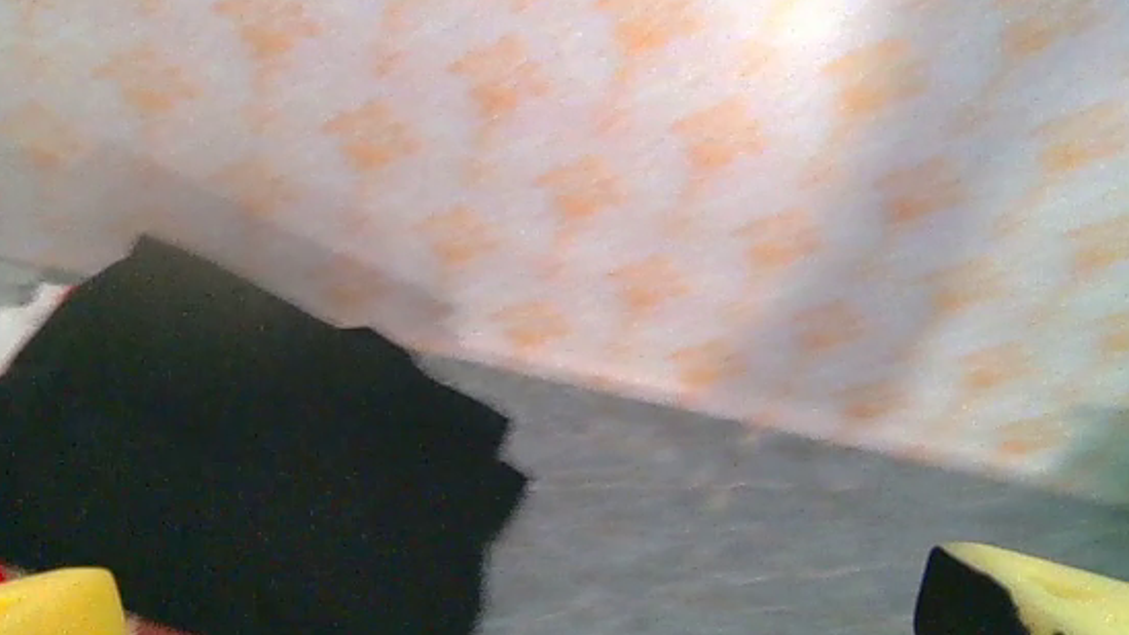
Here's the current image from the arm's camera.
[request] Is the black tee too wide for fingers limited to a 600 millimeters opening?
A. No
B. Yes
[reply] A.
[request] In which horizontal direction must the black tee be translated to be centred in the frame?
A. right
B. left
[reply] A.
